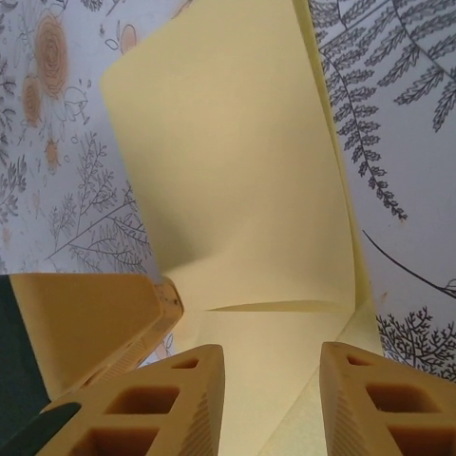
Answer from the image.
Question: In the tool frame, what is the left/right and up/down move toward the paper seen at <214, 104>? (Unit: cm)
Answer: Left: 1.9cm, then up: 5.4cm

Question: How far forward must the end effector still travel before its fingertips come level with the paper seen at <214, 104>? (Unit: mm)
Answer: 61mm

